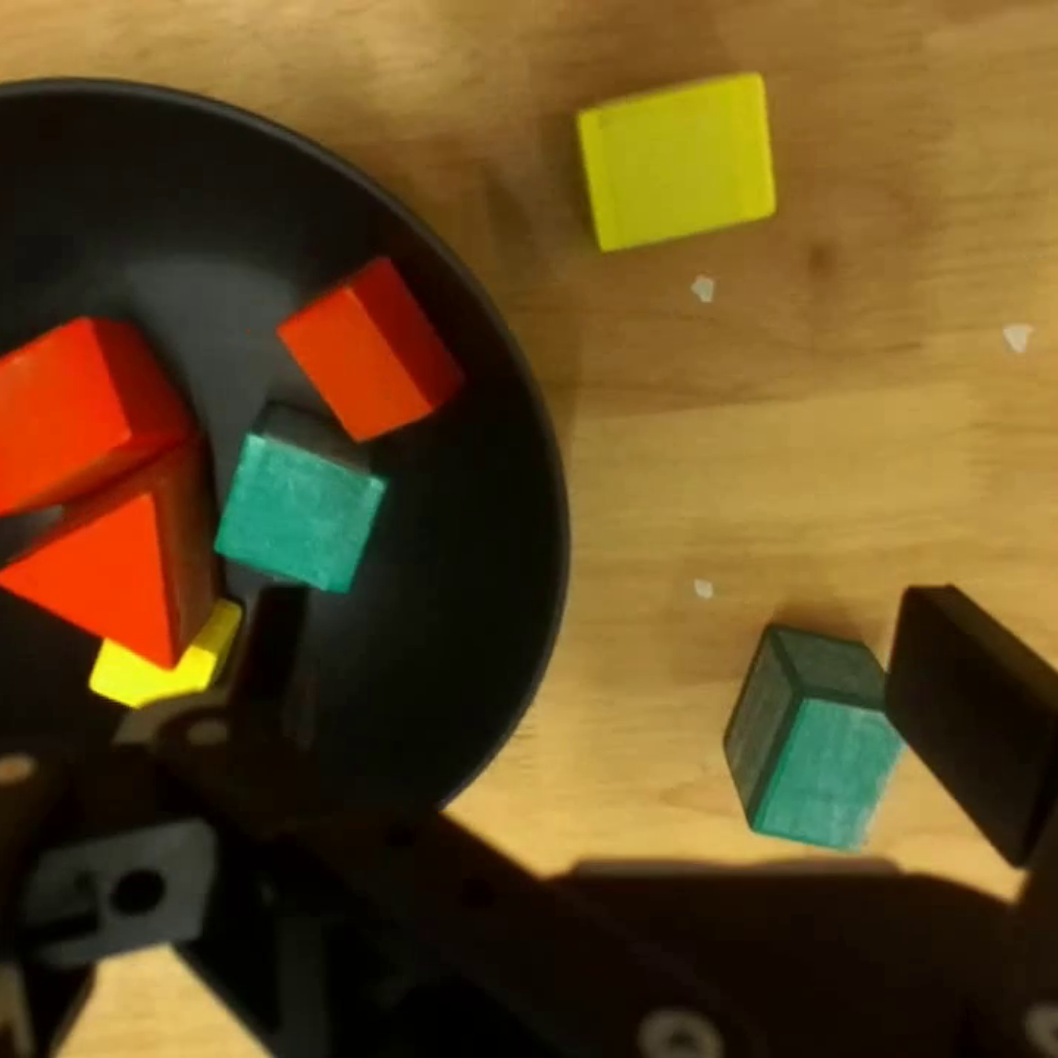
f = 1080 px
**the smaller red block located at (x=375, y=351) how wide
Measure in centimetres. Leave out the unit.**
2.8

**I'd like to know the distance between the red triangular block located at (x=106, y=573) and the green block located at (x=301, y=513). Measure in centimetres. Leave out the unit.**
4.6

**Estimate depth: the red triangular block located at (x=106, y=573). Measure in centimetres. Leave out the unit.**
24.3

